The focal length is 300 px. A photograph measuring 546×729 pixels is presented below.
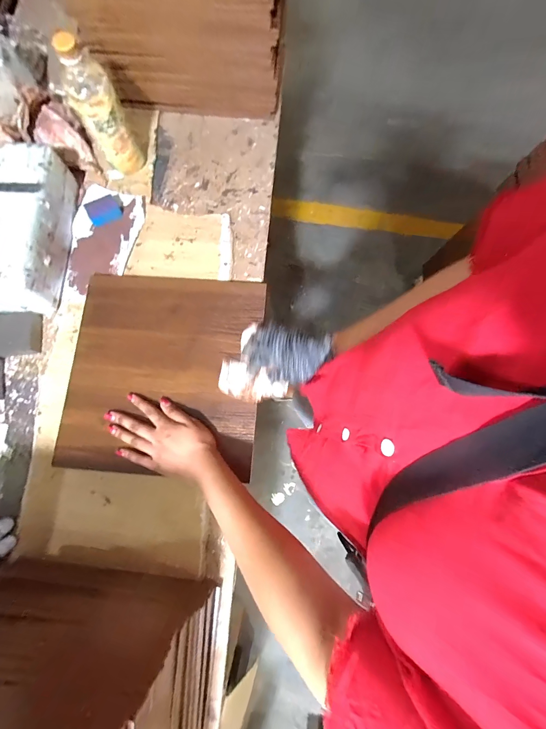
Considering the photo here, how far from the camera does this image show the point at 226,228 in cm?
57.5

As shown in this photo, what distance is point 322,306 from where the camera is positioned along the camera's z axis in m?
1.577

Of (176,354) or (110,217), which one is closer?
(176,354)

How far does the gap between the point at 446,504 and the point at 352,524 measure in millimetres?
175

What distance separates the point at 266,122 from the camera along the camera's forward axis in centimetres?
64.3

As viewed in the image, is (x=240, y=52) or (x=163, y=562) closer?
(x=163, y=562)

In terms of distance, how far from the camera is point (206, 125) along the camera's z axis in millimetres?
645

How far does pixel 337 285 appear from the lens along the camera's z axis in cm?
157.4

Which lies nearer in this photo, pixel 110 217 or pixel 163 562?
pixel 163 562

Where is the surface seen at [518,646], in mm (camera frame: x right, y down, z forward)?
(107, 123, 133)

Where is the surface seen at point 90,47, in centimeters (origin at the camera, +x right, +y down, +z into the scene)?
(-31.7, -55.0, 52.8)

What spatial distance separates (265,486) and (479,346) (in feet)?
4.257

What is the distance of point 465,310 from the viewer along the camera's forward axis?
0.208m

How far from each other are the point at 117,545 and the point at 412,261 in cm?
164.8

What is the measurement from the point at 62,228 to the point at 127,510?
0.508m

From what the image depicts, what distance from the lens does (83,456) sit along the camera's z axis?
1.615ft

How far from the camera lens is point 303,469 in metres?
0.428

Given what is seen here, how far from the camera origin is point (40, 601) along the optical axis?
1.222 ft

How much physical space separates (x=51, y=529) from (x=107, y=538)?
0.095 m

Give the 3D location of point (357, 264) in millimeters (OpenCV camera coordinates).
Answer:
(433, -510, 1554)

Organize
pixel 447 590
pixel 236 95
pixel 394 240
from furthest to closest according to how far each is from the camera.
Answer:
pixel 394 240
pixel 236 95
pixel 447 590

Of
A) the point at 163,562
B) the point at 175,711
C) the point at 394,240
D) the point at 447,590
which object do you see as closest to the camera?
the point at 447,590

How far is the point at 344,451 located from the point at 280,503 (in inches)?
43.36
